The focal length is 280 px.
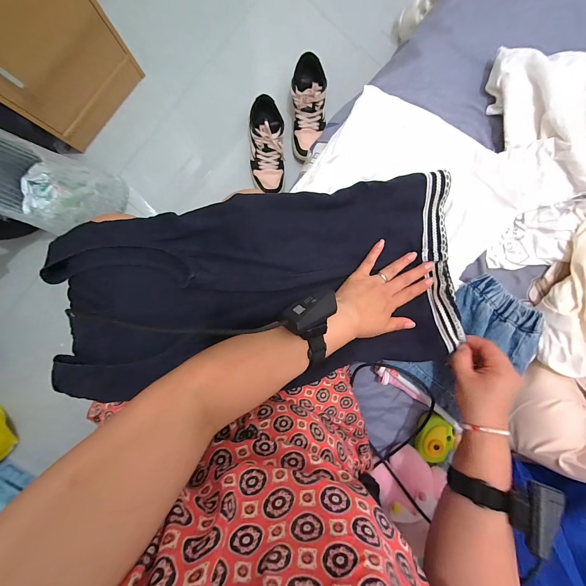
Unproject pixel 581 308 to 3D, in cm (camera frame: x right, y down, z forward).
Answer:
(47.6, 2.6, 45.4)

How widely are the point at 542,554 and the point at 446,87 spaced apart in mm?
641

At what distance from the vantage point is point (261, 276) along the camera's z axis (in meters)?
0.371

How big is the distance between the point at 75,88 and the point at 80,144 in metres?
0.160

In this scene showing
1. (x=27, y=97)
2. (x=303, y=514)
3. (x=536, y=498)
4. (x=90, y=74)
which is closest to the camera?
(x=303, y=514)

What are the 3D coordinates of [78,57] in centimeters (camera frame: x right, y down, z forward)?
(-49.4, -54.2, 63.4)

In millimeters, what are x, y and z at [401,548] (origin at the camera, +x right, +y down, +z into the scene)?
(99, 233, 251)

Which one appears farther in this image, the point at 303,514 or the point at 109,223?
the point at 109,223

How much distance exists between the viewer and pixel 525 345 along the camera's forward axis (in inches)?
17.05

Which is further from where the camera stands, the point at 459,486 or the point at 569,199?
the point at 569,199

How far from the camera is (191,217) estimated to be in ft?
1.148

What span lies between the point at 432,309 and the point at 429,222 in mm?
136

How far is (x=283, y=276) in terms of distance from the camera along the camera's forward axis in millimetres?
375

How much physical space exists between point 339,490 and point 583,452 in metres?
0.427

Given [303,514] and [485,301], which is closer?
[303,514]

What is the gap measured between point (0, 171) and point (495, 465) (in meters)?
1.041

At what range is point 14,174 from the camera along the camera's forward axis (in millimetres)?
632

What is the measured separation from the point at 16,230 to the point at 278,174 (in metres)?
0.712

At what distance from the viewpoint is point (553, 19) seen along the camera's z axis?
1.468 feet

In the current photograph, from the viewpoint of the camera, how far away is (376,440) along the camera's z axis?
51.6cm

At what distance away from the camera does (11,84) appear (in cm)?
56.5

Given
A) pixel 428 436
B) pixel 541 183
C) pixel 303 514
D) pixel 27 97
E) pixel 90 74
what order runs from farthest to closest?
1. pixel 90 74
2. pixel 27 97
3. pixel 428 436
4. pixel 541 183
5. pixel 303 514

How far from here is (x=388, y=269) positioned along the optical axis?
43.9 centimetres
